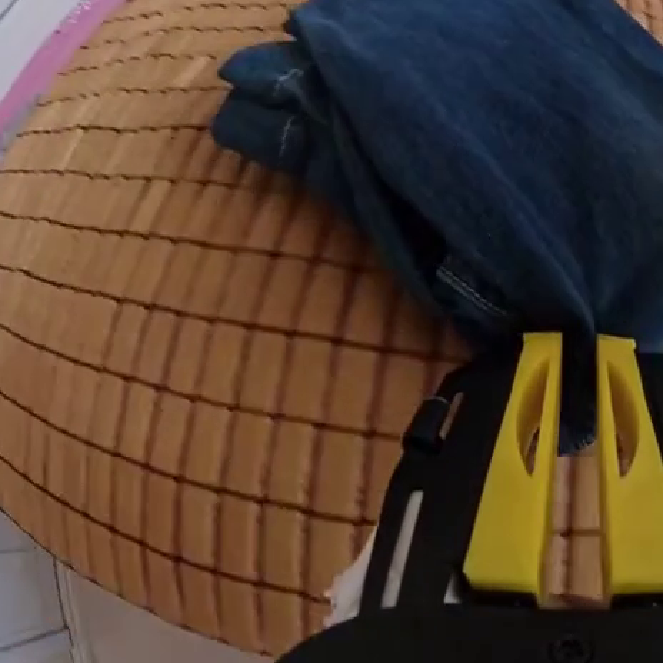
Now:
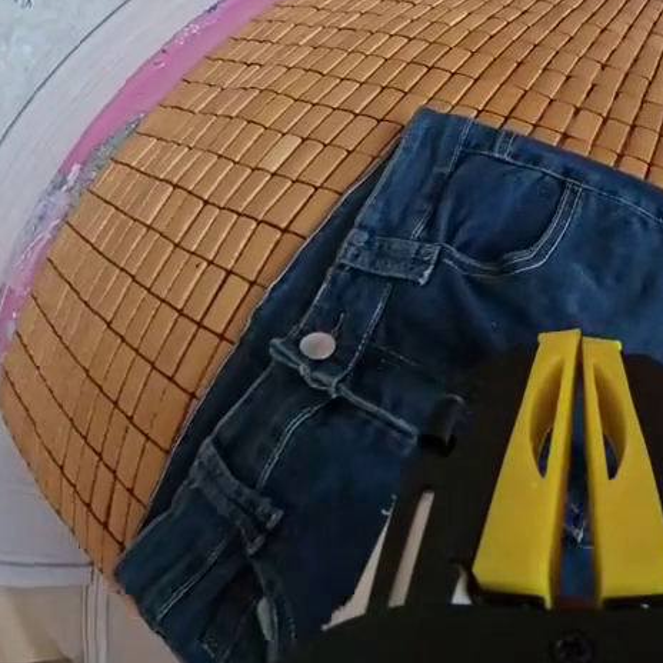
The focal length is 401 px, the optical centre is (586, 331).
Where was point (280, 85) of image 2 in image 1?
[184, 22]
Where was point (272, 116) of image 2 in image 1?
[180, 46]
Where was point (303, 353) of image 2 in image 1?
moved
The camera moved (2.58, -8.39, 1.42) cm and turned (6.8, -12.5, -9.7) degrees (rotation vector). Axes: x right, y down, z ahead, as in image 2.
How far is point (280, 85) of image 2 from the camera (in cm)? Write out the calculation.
In image 1: (184, 22)
Lens distortion: too large to triangulate
Depth by eye ~ 29.8 cm
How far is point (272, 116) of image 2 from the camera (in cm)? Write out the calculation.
In image 1: (180, 46)
Lens distortion: too large to triangulate
Depth by eye ~ 28.1 cm
